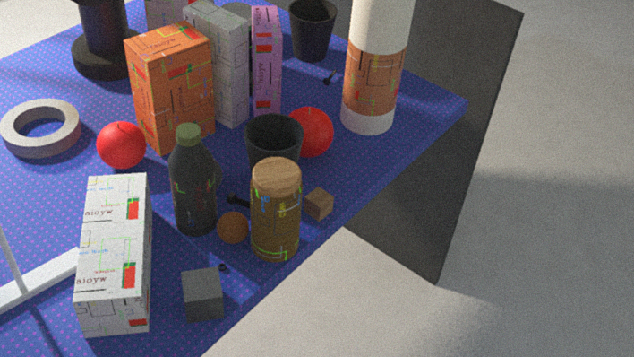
- What's the distance to the point at (250, 53) from the camera position?
a: 1.117 metres
b: 0.146 metres
c: 0.567 metres
d: 0.287 metres
- a
- What's the distance to the jar seen at (276, 209) from the camera position?
a: 0.773 metres
b: 0.358 metres
c: 0.244 metres
d: 0.526 metres
- a
- What's the distance to the point at (111, 169) from the camera position?
a: 0.955 metres
b: 1.907 metres
c: 1.349 metres
d: 2.694 metres
- a
- What's the distance to the cup seen at (311, 33) from the camera position?
a: 2.296 metres
b: 1.128 metres
c: 4.674 metres
d: 0.554 metres
- b
- What's the distance to the box seen at (266, 59) from the camera position?
a: 0.532 metres
b: 0.932 metres
c: 1.631 metres
- b
- What's the distance to the point at (136, 17) from the camera position?
a: 0.572 metres
b: 1.255 metres
- b
- In this picture, how far from the camera is the point at (482, 125)?
a: 0.476 metres
b: 1.267 metres
c: 2.069 metres
d: 0.776 metres
- b
